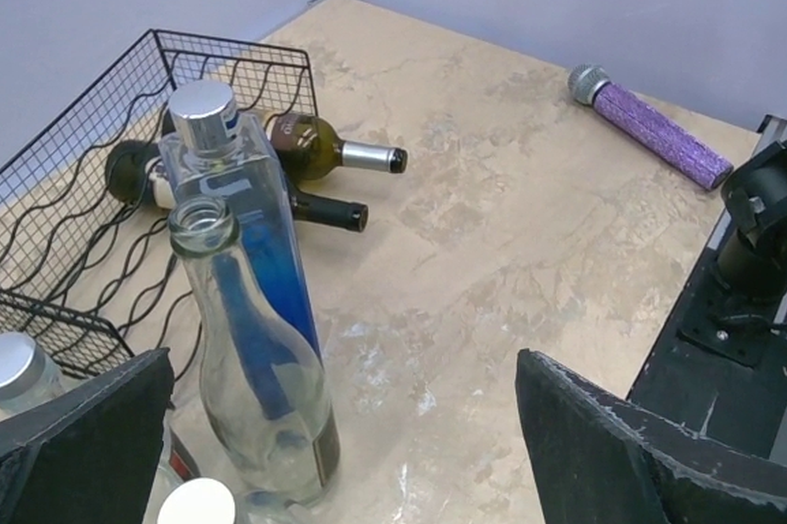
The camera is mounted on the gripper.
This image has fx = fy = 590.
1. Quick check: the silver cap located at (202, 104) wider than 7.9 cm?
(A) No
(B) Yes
A
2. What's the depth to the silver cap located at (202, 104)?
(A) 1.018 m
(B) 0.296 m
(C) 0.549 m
B
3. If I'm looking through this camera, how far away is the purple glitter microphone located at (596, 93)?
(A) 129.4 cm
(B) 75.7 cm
B
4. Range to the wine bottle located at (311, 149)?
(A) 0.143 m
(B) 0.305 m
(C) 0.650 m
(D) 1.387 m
C
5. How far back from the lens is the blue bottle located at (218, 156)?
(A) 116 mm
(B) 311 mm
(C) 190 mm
B
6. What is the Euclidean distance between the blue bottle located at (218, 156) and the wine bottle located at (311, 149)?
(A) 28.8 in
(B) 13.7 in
B
